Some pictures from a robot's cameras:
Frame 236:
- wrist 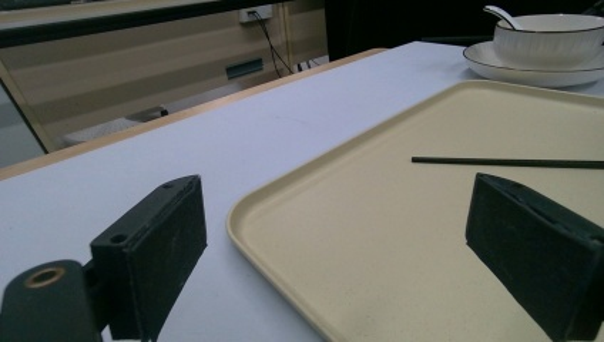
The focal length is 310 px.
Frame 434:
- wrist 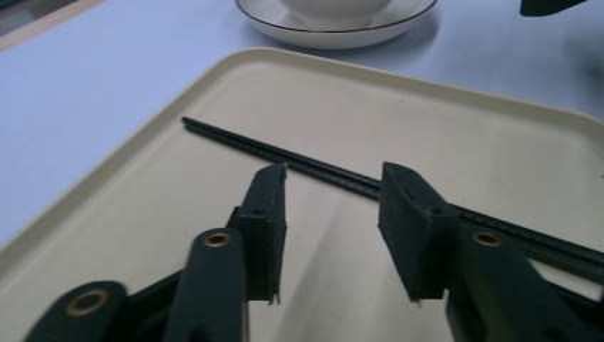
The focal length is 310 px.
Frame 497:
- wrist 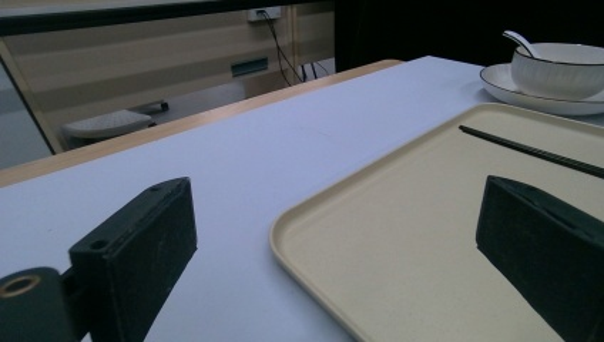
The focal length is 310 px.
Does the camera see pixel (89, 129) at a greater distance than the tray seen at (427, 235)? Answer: yes
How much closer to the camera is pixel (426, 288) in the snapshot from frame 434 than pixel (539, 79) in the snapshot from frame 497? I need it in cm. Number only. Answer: 30
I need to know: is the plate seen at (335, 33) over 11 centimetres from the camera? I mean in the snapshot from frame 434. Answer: yes
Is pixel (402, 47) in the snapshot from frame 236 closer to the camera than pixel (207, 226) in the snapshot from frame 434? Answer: no
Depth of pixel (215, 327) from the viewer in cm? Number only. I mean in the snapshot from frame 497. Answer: 18
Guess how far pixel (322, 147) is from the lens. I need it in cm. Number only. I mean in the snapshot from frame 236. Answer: 31
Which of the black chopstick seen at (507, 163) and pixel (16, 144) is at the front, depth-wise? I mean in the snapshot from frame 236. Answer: black chopstick seen at (507, 163)
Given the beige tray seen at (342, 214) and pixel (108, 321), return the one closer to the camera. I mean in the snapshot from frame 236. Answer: pixel (108, 321)
